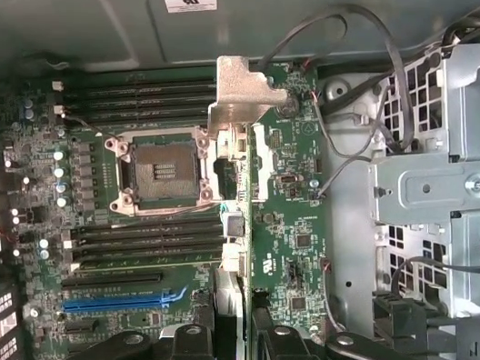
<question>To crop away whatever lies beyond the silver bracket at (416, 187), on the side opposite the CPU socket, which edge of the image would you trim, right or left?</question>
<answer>right</answer>
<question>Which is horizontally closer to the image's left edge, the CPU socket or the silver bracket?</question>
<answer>the CPU socket</answer>
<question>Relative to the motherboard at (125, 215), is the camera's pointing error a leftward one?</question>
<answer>no</answer>
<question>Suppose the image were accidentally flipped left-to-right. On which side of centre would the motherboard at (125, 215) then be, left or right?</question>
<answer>right</answer>
